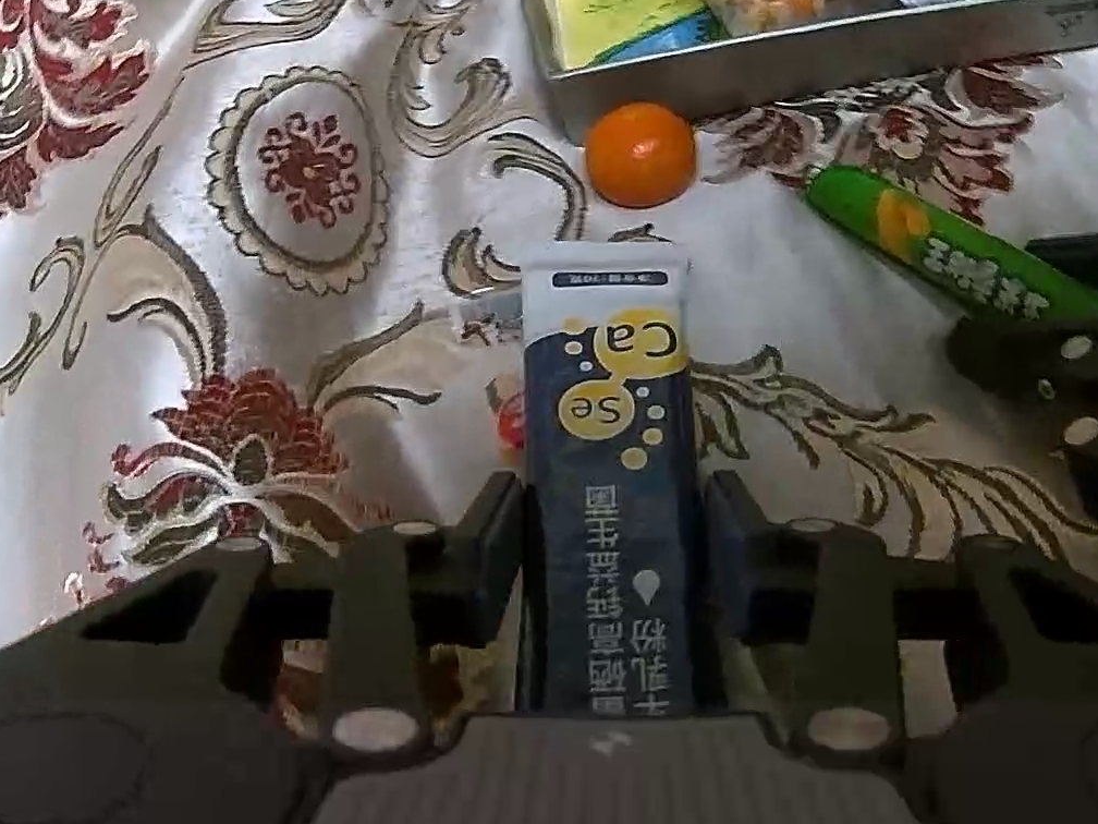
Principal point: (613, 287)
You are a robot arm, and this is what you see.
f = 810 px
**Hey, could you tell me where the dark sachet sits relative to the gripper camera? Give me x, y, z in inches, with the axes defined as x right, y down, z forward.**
[0.0, 0.9, 6.2]

